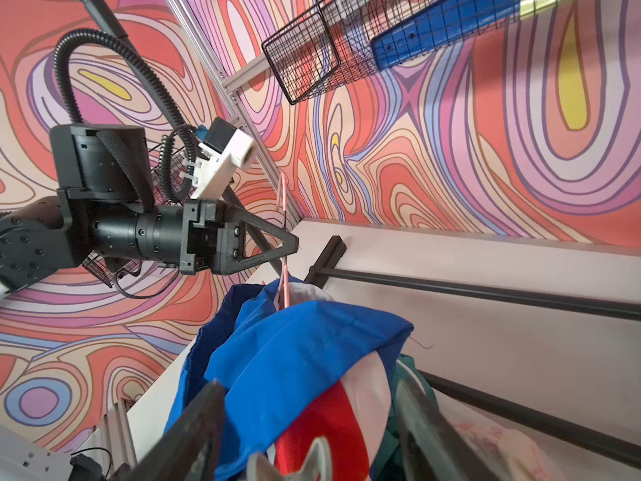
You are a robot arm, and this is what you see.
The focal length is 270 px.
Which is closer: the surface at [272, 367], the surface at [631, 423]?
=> The surface at [272, 367].
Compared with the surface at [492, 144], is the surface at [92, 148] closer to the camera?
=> yes
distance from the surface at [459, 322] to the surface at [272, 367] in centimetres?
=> Around 39.4 centimeters, point to point.
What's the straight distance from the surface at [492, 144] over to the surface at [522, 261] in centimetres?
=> Around 19.9 centimeters, point to point.
